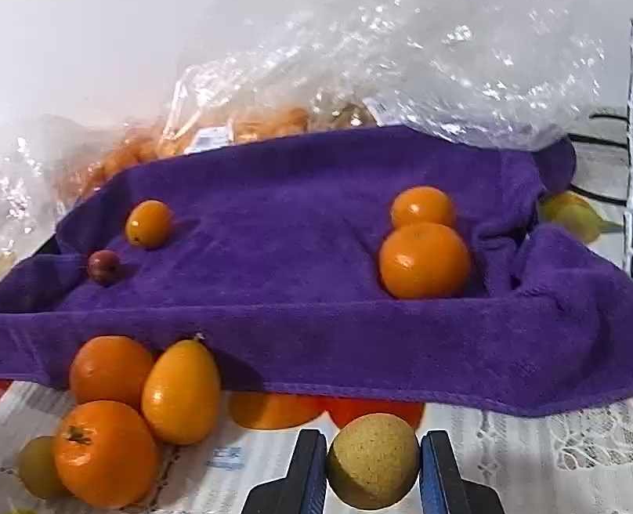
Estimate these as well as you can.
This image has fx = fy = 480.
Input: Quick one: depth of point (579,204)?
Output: It's 0.270 m away.
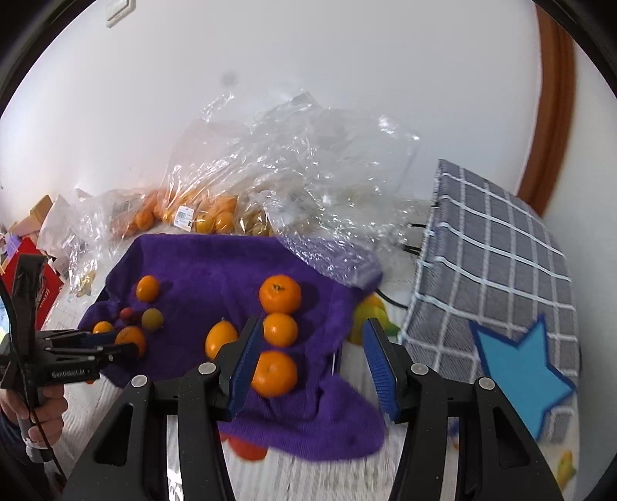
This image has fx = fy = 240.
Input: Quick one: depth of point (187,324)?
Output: It's 0.237 m away.
